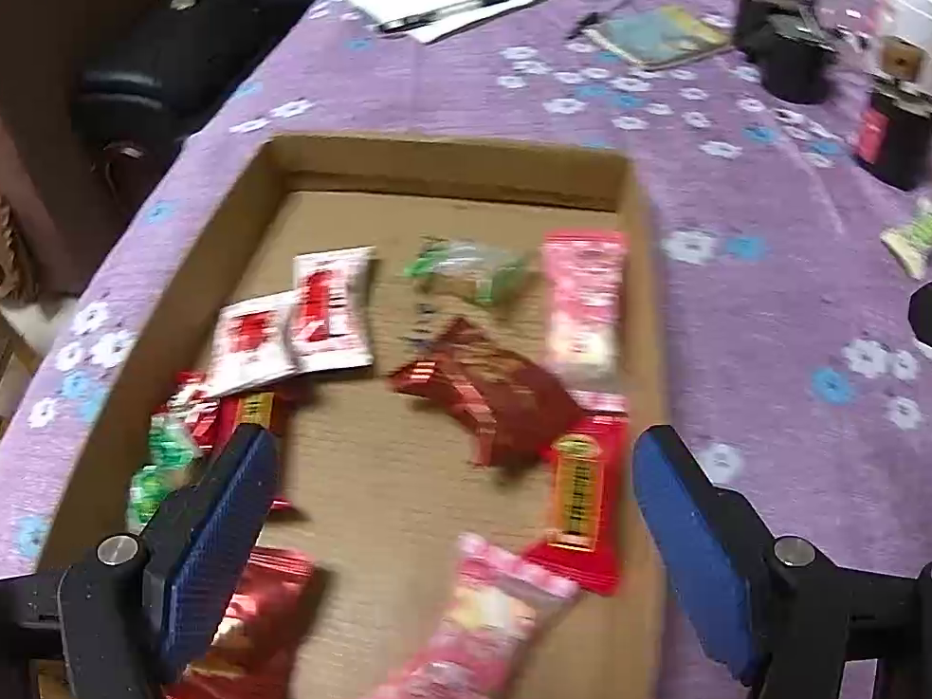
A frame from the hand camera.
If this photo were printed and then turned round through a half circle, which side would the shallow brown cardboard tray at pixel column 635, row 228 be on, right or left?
left
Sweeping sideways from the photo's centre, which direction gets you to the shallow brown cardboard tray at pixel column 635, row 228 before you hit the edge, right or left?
right
